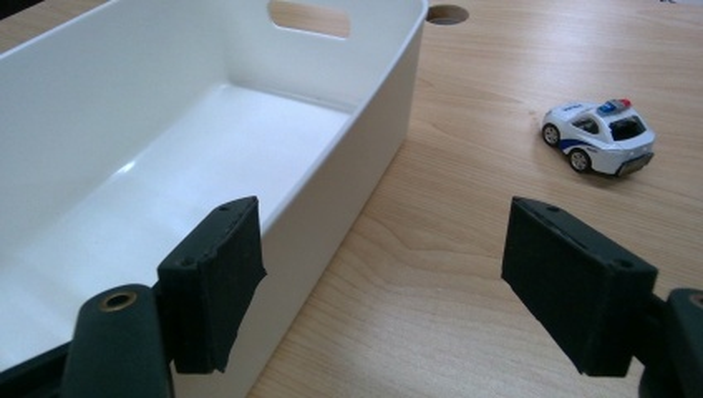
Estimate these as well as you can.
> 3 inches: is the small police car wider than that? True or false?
false
